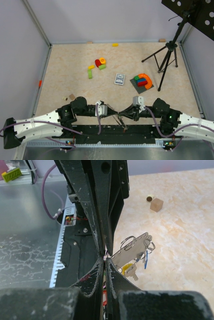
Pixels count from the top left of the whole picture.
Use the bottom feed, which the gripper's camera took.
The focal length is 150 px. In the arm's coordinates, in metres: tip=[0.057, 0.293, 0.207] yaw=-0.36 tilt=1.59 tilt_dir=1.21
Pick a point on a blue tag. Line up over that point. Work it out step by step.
Blue tag: pixel (146, 259)
Going straight down, the gripper lands at: (105, 260)
Error right in the picture ≈ 0.093 m
Error up in the picture ≈ 0.126 m
Picture right, in the arm's axes = (cos(yaw), sin(yaw)) = (cos(-0.36), sin(-0.36)) = (0.936, -0.352)
Picture up, in the arm's axes = (-sin(yaw), cos(yaw)) = (0.352, 0.936)
Move = error right × picture right + error up × picture up = 0.093 × (0.936, -0.352) + 0.126 × (0.352, 0.936) = (0.131, 0.085) m
Target = tip + move = (0.057, 0.293) + (0.131, 0.085) = (0.188, 0.378) m
Length of the move = √(0.131² + 0.085²) = 0.156 m
Lined up to begin with (within 0.02 m)? 0.156 ≥ 0.02, so no
